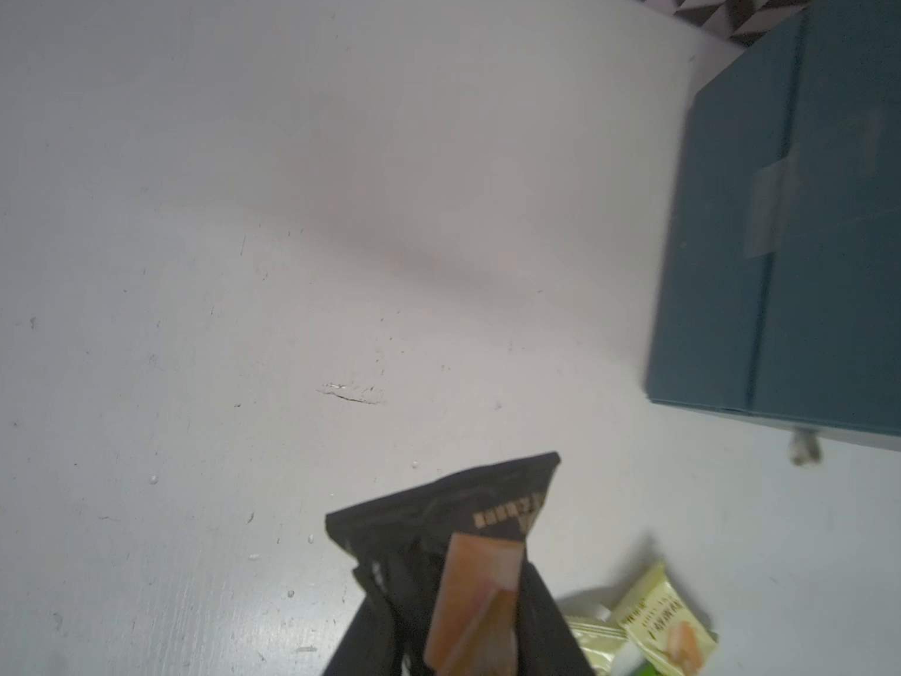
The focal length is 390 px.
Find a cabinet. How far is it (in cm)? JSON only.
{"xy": [817, 213], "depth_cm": 19.1}
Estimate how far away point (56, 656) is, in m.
0.212
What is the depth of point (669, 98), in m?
0.302
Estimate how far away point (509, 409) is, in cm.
26.7
